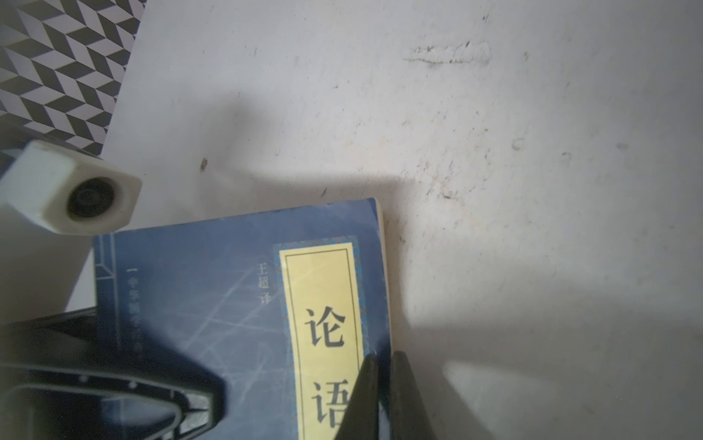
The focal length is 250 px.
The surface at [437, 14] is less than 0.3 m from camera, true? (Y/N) Y
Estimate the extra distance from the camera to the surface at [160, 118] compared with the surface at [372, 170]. about 0.163 m
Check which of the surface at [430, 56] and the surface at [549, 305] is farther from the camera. the surface at [430, 56]
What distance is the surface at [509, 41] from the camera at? about 0.100 m
